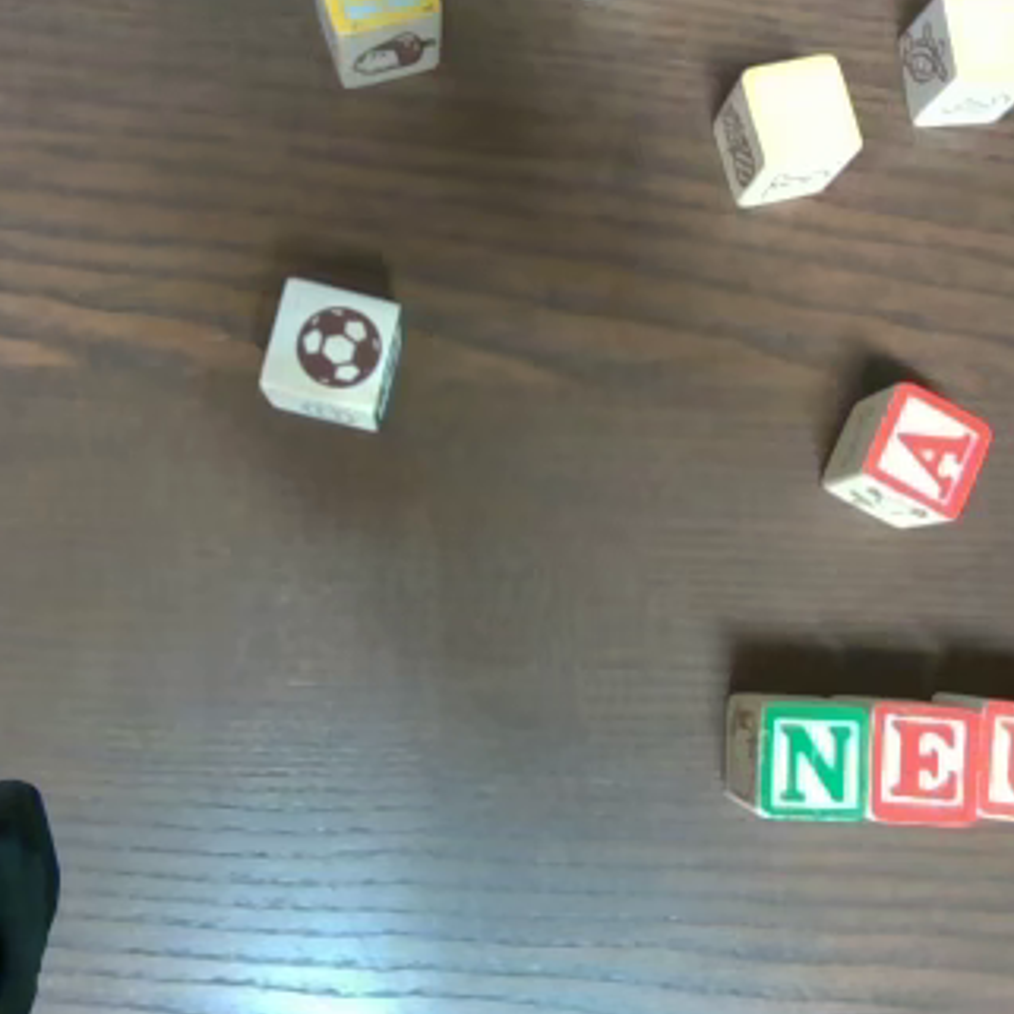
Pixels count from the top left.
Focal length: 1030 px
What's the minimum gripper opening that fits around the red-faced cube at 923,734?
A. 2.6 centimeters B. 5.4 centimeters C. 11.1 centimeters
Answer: A
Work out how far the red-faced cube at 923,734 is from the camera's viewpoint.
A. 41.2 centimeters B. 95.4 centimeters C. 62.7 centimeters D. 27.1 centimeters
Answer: D
